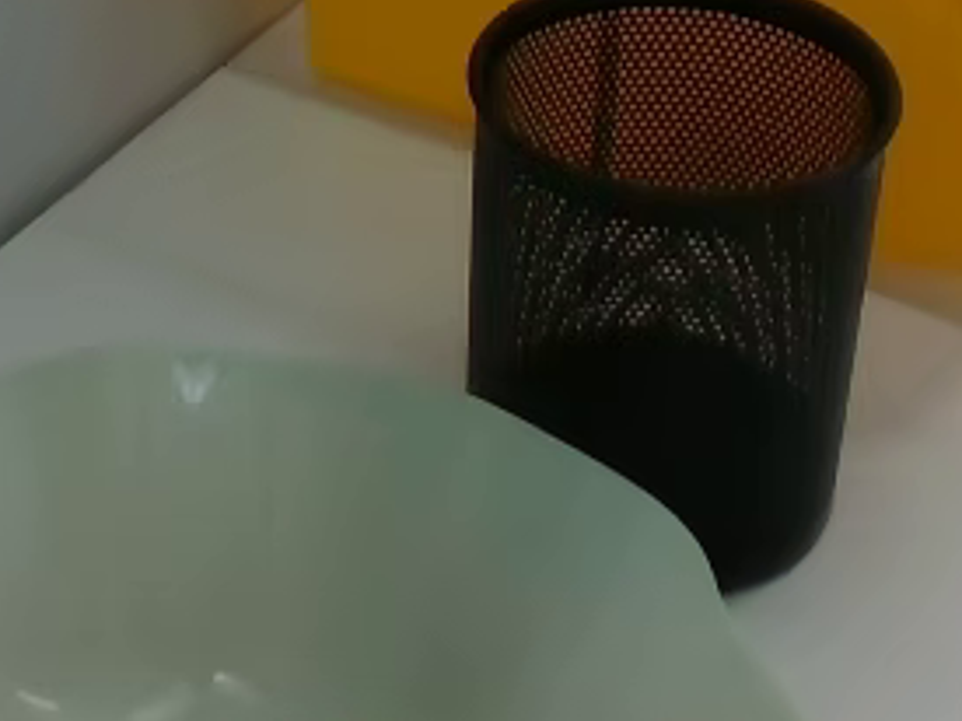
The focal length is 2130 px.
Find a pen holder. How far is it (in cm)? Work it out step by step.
Pixel: (687, 243)
Edge pixels: (475, 239), (857, 307)
Span in pixels = √((857 - 475)² + (307 - 239)²) = 388 px
True span ≈ 7.5 cm
Distance = focal length · true span / span in pixels = 2130 · 7.5 / 388 = 41.2 cm
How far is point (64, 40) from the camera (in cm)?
55.1
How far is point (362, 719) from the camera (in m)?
0.409
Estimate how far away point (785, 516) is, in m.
0.435
